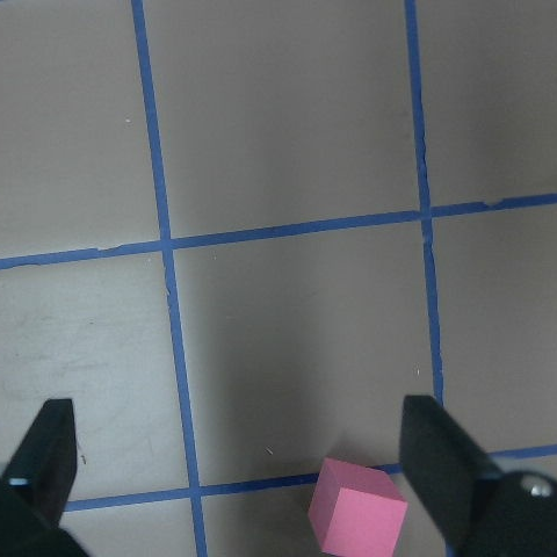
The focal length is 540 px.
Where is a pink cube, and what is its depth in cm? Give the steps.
Pixel: (357, 505)
Edge pixels: (313, 500), (401, 525)
Apparent size = sqrt((401 - 313)**2 + (525 - 500)**2) = 91 px
True size ~ 7.7 cm
Depth = focal length * true size / apparent size = 540 * 7.7 / 91 = 45.7 cm
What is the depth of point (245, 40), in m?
0.48
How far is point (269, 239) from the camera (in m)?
0.50
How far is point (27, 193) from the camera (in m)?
0.49
